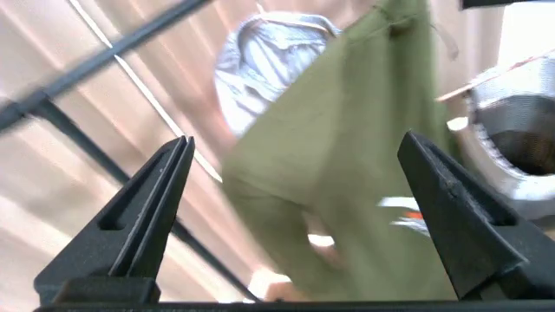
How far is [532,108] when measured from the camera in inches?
36.73

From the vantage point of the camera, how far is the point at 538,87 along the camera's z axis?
2.888ft

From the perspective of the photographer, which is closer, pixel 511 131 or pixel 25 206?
pixel 25 206

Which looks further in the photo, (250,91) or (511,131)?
(511,131)

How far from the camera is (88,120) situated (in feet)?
1.926

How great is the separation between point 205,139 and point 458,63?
0.991m

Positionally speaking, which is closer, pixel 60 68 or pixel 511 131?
pixel 60 68

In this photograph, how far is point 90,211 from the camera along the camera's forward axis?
0.695 meters

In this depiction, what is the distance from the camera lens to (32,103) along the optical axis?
0.357 meters

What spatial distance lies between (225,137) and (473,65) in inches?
40.83

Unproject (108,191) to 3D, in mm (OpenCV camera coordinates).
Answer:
(-420, 92, 706)

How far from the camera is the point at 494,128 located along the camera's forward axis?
999 mm

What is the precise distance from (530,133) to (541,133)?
2.8 cm

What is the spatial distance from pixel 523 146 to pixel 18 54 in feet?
4.716

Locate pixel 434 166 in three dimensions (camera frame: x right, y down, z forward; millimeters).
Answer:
(70, 5, 121)

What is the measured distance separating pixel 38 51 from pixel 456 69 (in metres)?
1.275

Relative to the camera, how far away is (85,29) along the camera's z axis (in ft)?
1.689

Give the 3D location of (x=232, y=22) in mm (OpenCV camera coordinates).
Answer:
(-96, -307, 644)

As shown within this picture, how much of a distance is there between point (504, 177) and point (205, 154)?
2.653ft

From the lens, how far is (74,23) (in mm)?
503

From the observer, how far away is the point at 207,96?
0.718 metres
